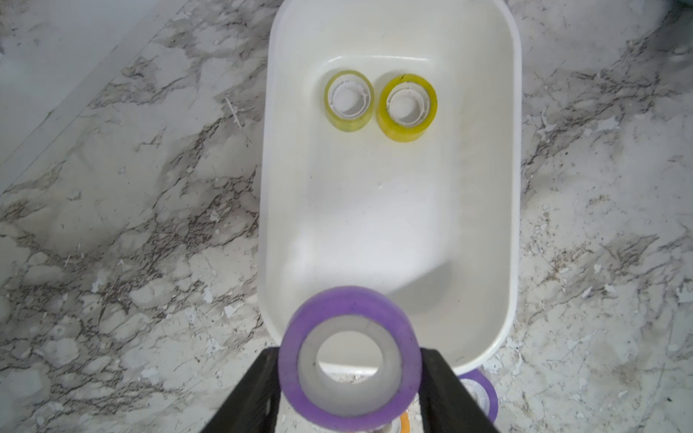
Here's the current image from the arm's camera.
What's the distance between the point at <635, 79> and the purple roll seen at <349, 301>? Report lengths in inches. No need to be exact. around 13 in
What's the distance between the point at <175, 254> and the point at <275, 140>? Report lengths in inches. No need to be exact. around 5 in
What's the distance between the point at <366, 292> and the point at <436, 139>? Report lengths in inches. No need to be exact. around 7 in
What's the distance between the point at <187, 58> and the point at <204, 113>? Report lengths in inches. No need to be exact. around 2 in
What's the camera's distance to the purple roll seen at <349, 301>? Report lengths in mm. around 85 mm
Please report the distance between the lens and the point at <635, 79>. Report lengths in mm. around 225 mm
